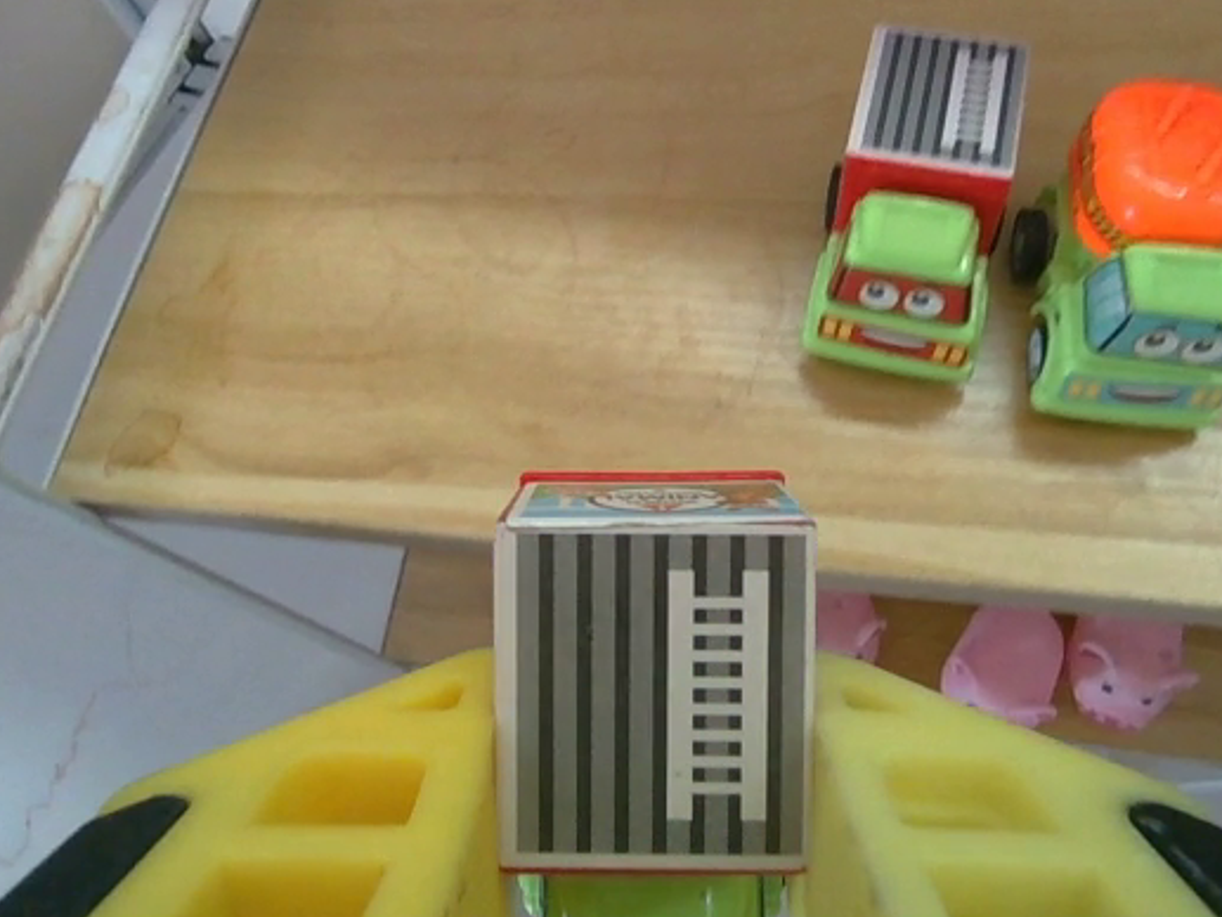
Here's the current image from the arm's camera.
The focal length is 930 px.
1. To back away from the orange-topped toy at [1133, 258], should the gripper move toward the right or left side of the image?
Left
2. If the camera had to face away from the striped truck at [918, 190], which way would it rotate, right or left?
Left
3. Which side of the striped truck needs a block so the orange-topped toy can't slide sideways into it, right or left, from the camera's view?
Right
